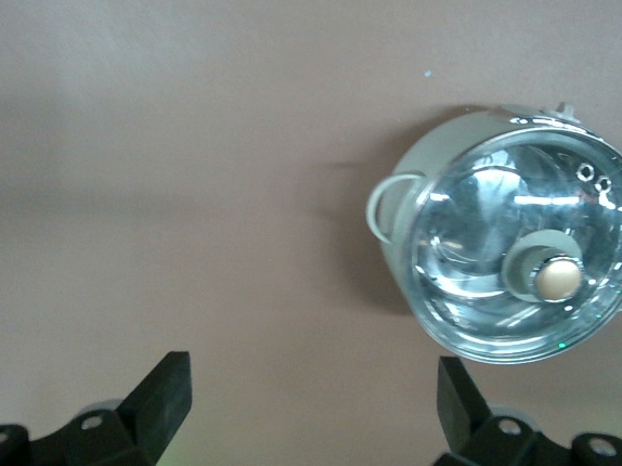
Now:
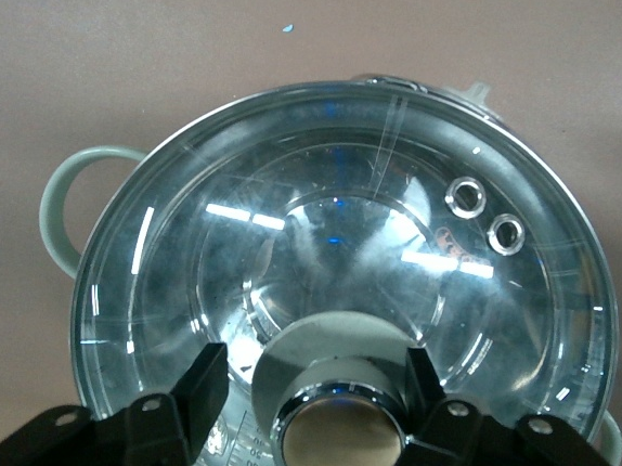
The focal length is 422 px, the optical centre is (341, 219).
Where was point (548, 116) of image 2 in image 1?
[589, 97]
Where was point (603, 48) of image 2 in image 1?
[618, 50]
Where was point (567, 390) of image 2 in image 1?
out of view
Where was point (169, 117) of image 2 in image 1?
[359, 141]
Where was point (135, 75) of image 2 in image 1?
[336, 119]
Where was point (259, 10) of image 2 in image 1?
[409, 65]
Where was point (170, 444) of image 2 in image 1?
on the gripper
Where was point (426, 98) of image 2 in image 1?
[560, 129]
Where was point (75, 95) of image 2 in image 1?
[299, 138]
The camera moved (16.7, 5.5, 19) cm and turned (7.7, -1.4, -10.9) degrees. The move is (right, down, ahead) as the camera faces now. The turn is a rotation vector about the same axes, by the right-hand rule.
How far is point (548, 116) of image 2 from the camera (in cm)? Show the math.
Same point in image 1: (589, 97)
Lens distortion: small
With the camera's turn undone = (589, 97) rotated by (-7.7, 1.4, 10.9) degrees = (611, 204)
Shift in y = 204 - 116 = 88 px
Pixels from centre = 204 - 219 = -15 px
Depth = (focal length * move down - pixels from centre * move ahead) / shift = (422 * 5.5 - (-15) * 19) / 88 = (2321 - (-285)) / 88 = 2606 / 88 = 29.6 cm
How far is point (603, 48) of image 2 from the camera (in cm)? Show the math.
Same point in image 1: (618, 50)
Lens distortion: small
With the camera's turn undone = (618, 50) rotated by (-7.7, 1.4, 10.9) degrees = (644, 165)
Shift in y = 165 - 48 = 117 px
Pixels from centre = 165 - 219 = -54 px
Depth = (focal length * move down - pixels from centre * move ahead) / shift = (422 * 5.5 - (-54) * 19) / 117 = (2321 - (-1026)) / 117 = 3347 / 117 = 28.6 cm
